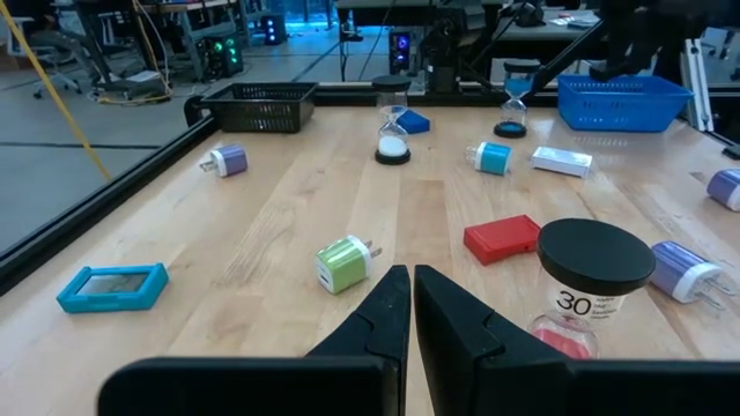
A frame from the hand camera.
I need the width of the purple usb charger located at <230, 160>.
Around 3.5 centimetres
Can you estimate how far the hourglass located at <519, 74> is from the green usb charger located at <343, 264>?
Around 38.9 centimetres
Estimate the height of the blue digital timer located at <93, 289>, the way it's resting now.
Around 1.7 centimetres
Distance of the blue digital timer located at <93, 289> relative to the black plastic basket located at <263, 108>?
Around 34.8 centimetres
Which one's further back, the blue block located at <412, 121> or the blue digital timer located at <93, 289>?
The blue block
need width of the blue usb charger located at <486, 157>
Around 3.3 centimetres
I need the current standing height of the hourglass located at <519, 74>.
Around 9.6 centimetres
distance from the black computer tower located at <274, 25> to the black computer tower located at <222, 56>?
Around 101.6 centimetres
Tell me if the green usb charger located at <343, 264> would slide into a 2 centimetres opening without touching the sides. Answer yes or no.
No
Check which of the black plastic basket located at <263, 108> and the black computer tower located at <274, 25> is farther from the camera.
The black computer tower
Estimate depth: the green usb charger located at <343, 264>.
Around 26.8 centimetres
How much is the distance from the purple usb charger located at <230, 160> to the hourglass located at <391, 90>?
Around 20.6 centimetres
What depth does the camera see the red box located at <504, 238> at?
Around 30.6 centimetres
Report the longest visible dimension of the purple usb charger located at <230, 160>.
Around 5.7 centimetres
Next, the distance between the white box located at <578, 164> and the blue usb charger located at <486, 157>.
Around 10.2 centimetres
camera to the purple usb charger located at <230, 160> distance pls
Around 44.3 centimetres
